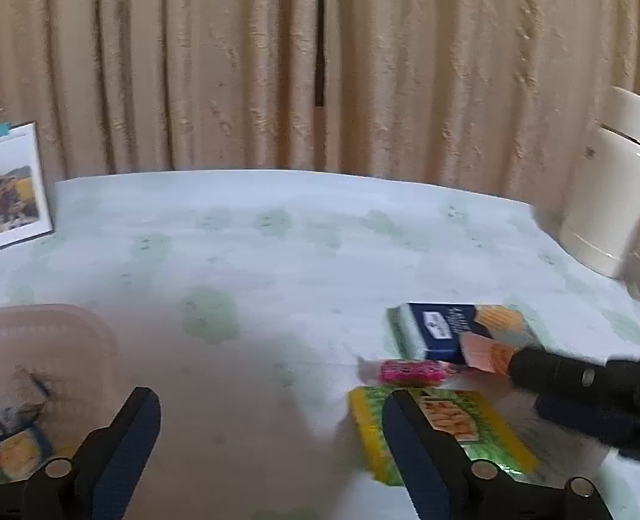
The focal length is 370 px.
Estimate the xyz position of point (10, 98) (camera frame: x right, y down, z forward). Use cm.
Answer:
(-84.3, -49.6, 71.2)

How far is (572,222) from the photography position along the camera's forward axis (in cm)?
43.4

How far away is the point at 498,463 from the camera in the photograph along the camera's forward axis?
0.468 ft

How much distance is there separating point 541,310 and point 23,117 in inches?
47.45

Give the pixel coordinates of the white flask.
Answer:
(617, 193)

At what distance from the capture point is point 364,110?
0.805 m

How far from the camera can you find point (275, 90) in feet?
2.574

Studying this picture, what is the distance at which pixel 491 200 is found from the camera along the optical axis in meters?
0.502

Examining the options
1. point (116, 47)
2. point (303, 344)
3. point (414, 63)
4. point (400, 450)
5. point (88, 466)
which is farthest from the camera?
point (414, 63)

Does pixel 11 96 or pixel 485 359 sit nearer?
pixel 485 359

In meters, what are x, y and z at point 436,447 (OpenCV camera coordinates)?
(0.030, 0.044, 0.080)

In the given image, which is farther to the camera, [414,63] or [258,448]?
[414,63]

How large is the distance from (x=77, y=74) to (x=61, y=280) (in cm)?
70.3

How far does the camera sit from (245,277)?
0.316m

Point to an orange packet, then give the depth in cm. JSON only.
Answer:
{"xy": [487, 353], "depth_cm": 22.2}

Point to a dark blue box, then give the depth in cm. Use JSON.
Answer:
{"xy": [441, 329], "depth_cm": 25.8}

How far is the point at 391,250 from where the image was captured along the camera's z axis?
38.1cm

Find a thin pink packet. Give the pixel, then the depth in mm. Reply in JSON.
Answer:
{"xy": [411, 371], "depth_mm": 222}

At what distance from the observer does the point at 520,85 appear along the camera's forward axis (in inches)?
30.98

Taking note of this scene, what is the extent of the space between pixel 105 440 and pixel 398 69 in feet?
3.144

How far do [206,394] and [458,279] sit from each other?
255mm
